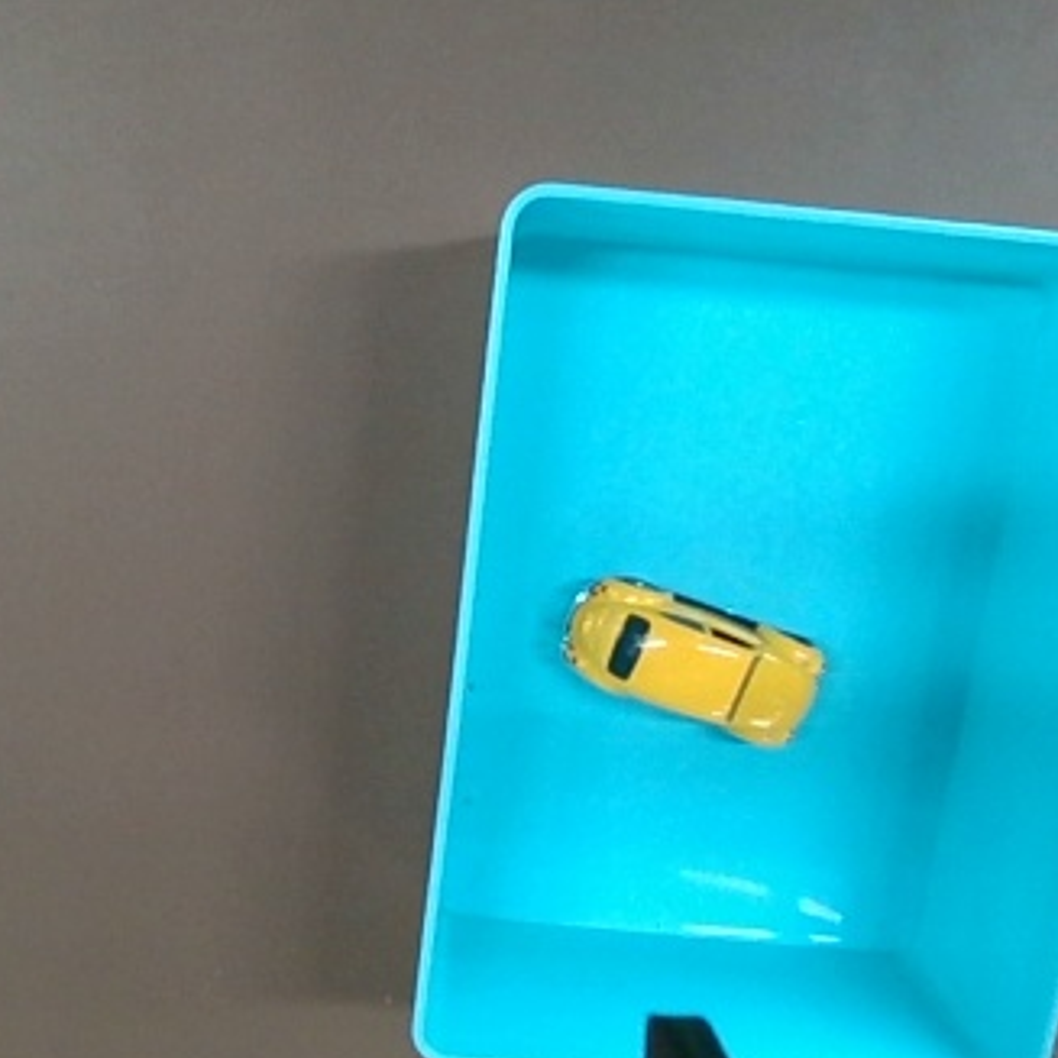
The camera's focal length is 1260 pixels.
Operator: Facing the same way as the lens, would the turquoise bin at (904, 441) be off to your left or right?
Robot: right
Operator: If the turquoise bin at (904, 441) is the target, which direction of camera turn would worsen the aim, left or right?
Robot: left
